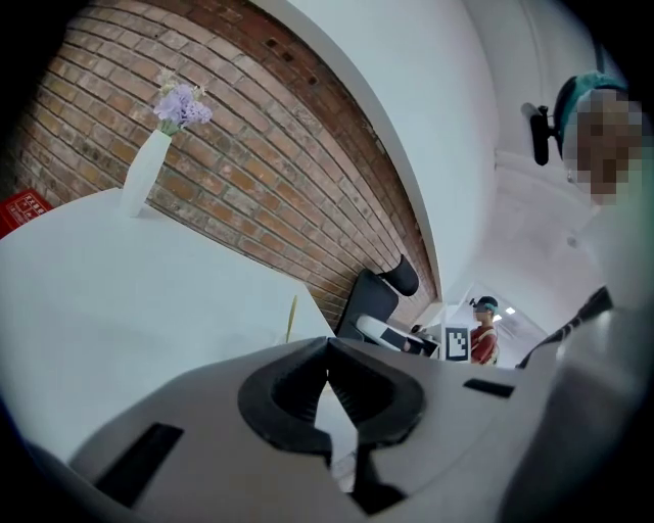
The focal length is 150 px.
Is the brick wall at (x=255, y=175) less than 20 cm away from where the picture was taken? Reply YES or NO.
NO
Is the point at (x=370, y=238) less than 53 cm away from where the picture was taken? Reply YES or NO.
NO
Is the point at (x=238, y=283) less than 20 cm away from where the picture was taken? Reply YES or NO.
NO
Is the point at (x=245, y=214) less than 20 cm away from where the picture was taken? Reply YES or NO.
NO
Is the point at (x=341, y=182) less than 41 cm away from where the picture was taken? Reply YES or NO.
NO
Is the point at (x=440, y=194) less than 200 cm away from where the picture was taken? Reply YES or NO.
YES
